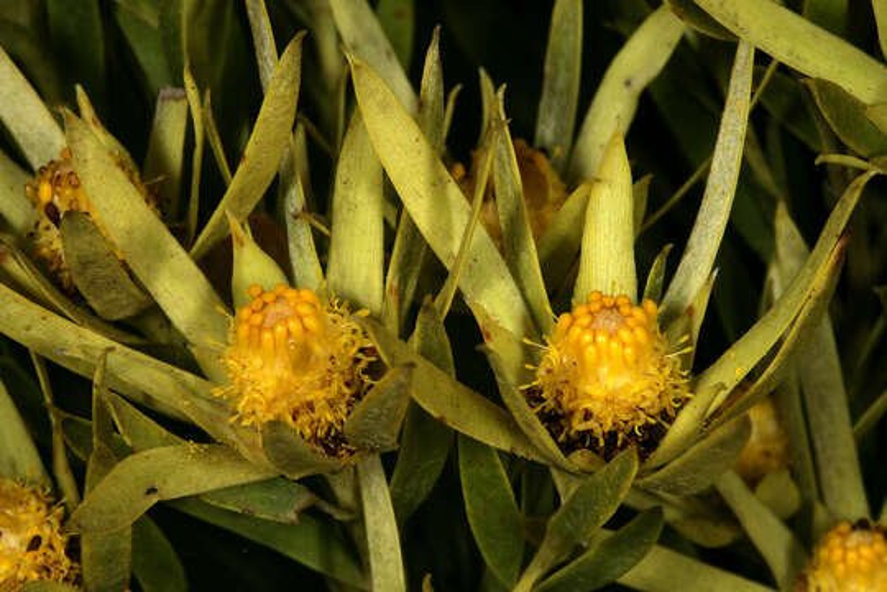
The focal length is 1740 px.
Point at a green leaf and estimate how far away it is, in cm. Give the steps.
Position in the image: (758, 333)
Opposite edges: (656, 464), (873, 171)
Apparent size = √((873 - 656)² + (464 - 171)²) = 365 px
Actual size ≈ 3.0 cm
Depth = focal length × actual size / apparent size = 1740 × 3.0 / 365 = 14.3 cm
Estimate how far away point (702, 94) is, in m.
0.178
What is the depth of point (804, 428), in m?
0.159
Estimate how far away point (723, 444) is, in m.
0.134
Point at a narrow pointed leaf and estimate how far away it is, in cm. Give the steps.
Position in the image: (715, 191)
Opposite edges: (675, 316), (751, 46)
Apparent size = √((751 - 675)² + (316 - 46)²) = 280 px
Actual size ≈ 2.4 cm
Depth = focal length × actual size / apparent size = 1740 × 2.4 / 280 = 14.9 cm
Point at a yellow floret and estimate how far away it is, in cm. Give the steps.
Position in the image: (296, 364)
Opposite edges: (250, 288), (339, 448)
Apparent size = √((339 - 250)² + (448 - 288)²) = 183 px
Actual size ≈ 1.5 cm
Depth = focal length × actual size / apparent size = 1740 × 1.5 / 183 = 14.3 cm
